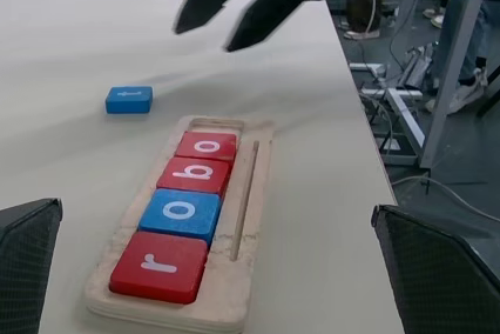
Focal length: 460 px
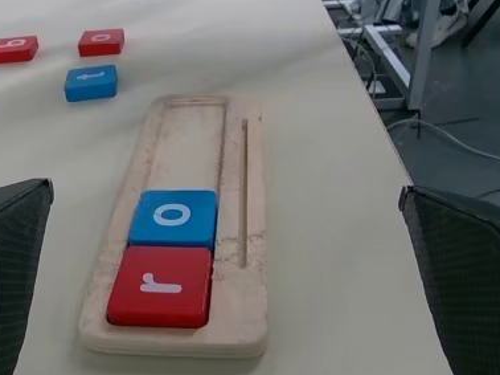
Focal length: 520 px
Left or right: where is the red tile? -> Left
